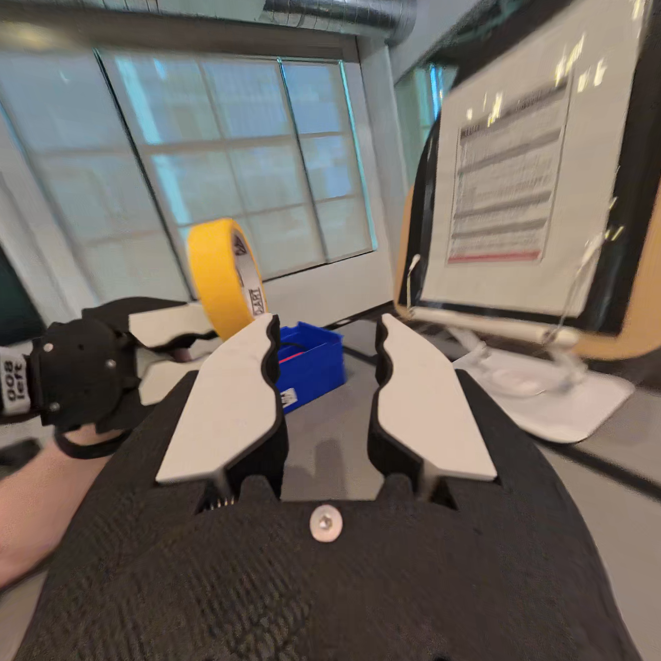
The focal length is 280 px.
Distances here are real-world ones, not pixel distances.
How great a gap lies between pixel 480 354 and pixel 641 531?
0.291 metres

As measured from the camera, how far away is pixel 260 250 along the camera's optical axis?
9.774 ft

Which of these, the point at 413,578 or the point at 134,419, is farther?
the point at 134,419

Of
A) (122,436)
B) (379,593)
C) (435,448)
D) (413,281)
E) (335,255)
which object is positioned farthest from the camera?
(335,255)

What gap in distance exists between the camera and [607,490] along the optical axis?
0.857ft

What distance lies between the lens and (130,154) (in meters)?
2.355

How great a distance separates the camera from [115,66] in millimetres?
2214

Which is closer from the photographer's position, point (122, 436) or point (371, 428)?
point (371, 428)

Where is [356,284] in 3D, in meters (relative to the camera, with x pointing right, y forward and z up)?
(0.329, 3.510, 0.577)

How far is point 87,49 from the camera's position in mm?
2128

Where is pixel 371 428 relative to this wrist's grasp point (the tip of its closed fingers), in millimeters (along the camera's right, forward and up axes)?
(12, -71, -33)

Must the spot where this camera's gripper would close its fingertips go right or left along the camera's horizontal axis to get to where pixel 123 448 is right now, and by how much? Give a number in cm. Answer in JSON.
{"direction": "left", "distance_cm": 4.9}

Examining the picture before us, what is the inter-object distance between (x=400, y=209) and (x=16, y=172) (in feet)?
11.100

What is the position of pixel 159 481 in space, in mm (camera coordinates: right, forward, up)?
(-37, 61, -33)

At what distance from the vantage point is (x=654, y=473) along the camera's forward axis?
0.265m

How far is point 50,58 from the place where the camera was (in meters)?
2.046

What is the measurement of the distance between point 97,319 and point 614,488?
463 millimetres

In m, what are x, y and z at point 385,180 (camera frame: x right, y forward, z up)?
(0.657, 3.341, 1.806)

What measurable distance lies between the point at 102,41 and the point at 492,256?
3.399m

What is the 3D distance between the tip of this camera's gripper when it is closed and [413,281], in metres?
0.347

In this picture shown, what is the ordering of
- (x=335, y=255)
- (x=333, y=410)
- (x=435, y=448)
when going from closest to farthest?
(x=435, y=448) < (x=333, y=410) < (x=335, y=255)

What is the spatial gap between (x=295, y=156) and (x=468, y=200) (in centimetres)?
318.5

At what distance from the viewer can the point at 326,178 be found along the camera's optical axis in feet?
10.489

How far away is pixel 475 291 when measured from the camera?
359mm

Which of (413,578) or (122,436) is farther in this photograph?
(122,436)

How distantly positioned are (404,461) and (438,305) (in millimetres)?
377

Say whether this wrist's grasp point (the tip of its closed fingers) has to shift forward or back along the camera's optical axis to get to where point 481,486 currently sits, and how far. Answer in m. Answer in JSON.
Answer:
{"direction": "back", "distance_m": 0.085}
